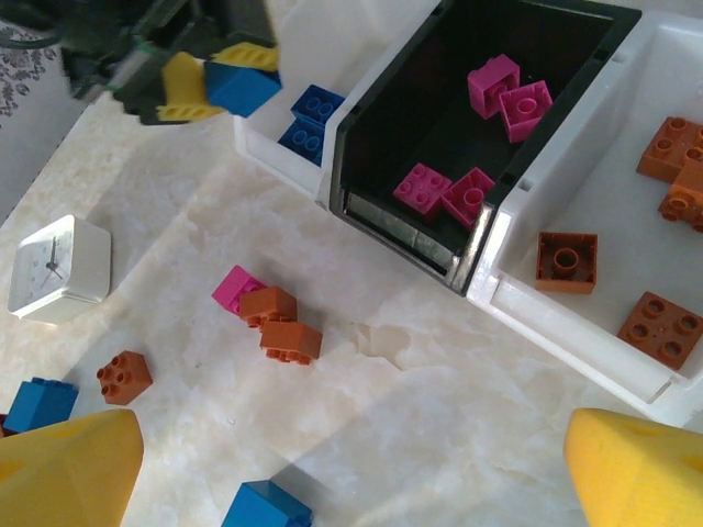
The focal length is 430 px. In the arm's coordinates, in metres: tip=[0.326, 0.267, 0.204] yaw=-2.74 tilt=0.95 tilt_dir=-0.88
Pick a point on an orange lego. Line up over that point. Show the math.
Orange lego: pixel (660, 328)
Going straight down, the gripper lands at: (470, 456)
Error right in the picture ≈ 0.108 m
Error up in the picture ≈ 0.058 m
Picture right, in the arm's axes = (cos(yaw), sin(yaw)) = (cos(-2.74), sin(-2.74)) = (-0.920, -0.391)
Picture up, in the arm's axes = (-sin(yaw), cos(yaw)) = (0.391, -0.920)
Move = error right × picture right + error up × picture up = 0.108 × (-0.920, -0.391) + 0.058 × (0.391, -0.920) = (-0.077, -0.096) m
Target = tip + move = (0.326, 0.267) + (-0.077, -0.096) = (0.249, 0.171) m
Length of the move = √((-0.077)² + (-0.096)²) = 0.123 m
Lined up before the move (within 0.02 m)? 0.123 ≥ 0.02, so no
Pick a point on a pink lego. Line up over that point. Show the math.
Pink lego: pixel (499, 77)
Going straight down, the gripper lands at: (470, 456)
Error right in the picture ≈ 0.056 m
Error up in the picture ≈ 0.246 m
Picture right, in the arm's axes = (cos(yaw), sin(yaw)) = (cos(-2.74), sin(-2.74)) = (-0.920, -0.391)
Picture up, in the arm's axes = (-sin(yaw), cos(yaw)) = (0.391, -0.920)
Move = error right × picture right + error up × picture up = 0.056 × (-0.920, -0.391) + 0.246 × (0.391, -0.920) = (0.045, -0.248) m
Target = tip + move = (0.326, 0.267) + (0.045, -0.248) = (0.371, 0.019) m
Length of the move = √(0.045² + (-0.248)²) = 0.252 m
Lined up before the move (within 0.02 m)? 0.252 ≥ 0.02, so no
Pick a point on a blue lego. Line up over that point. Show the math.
Blue lego: pixel (42, 403)
Going straight down, the gripper lands at: (470, 456)
Error right in the picture ≈ -0.338 m
Error up in the picture ≈ 0.044 m
Picture right, in the arm's axes = (cos(yaw), sin(yaw)) = (cos(-2.74), sin(-2.74)) = (-0.920, -0.391)
Picture up, in the arm's axes = (-sin(yaw), cos(yaw)) = (0.391, -0.920)
Move = error right × picture right + error up × picture up = -0.338 × (-0.920, -0.391) + 0.044 × (0.391, -0.920) = (0.328, 0.092) m
Target = tip + move = (0.326, 0.267) + (0.328, 0.092) = (0.654, 0.359) m
Length of the move = √(0.328² + 0.092²) = 0.341 m
Lined up before the move (within 0.02 m)? 0.341 ≥ 0.02, so no
